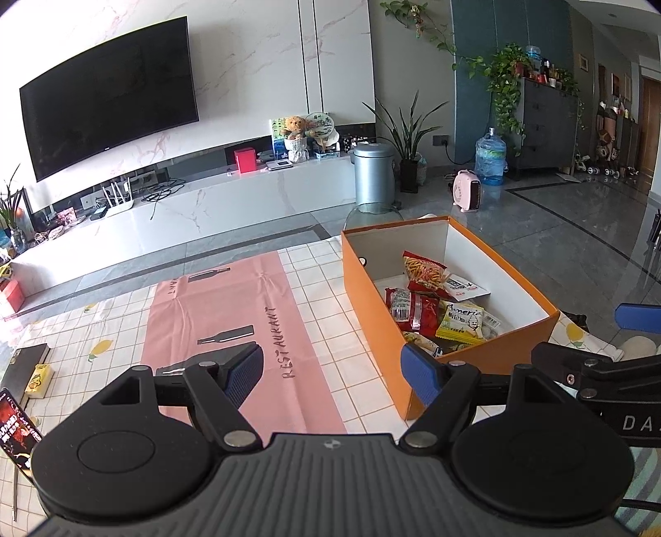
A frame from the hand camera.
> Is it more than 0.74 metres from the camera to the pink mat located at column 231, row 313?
no
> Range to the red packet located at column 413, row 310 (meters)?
around 0.409 metres
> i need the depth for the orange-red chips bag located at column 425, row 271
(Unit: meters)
around 0.470 metres
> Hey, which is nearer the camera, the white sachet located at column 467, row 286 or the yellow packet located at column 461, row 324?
the yellow packet
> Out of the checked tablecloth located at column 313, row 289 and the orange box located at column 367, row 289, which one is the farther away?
the checked tablecloth
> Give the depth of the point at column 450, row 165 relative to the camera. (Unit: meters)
around 2.442 metres
